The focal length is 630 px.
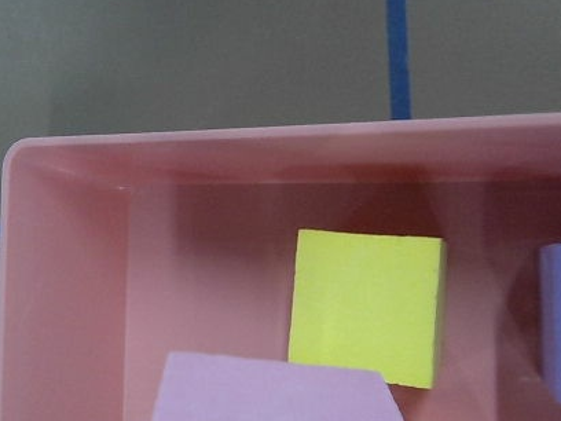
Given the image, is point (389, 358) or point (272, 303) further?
point (272, 303)

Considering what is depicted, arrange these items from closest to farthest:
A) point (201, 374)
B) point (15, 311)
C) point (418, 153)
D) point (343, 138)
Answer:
point (201, 374)
point (343, 138)
point (418, 153)
point (15, 311)

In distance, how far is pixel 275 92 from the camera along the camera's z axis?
0.360 metres

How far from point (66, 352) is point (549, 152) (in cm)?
24.8

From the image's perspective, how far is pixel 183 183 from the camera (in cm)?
36.8

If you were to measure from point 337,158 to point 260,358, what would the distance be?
0.126 metres

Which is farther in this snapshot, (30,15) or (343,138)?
(30,15)

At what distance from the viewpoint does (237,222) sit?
35.8 centimetres

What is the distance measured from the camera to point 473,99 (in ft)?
1.076

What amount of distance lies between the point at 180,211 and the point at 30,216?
9.2 cm

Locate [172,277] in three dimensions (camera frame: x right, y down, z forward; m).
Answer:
(-0.063, 0.039, 0.368)

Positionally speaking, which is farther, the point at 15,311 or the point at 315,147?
the point at 15,311

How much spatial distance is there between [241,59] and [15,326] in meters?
0.191

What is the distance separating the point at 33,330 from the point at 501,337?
227 mm

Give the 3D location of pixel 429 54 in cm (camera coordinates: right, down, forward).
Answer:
(7.6, -8.0, 33.5)

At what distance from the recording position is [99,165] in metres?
0.321

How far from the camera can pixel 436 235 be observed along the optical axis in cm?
32.5

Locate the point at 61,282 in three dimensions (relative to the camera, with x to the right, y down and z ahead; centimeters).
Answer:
(-11.4, 3.8, 32.2)

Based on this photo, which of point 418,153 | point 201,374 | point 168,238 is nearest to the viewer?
point 201,374

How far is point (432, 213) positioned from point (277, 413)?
213mm

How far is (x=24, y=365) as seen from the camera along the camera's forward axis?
0.974 ft

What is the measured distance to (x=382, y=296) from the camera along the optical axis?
0.271m

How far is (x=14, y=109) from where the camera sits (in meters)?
0.415
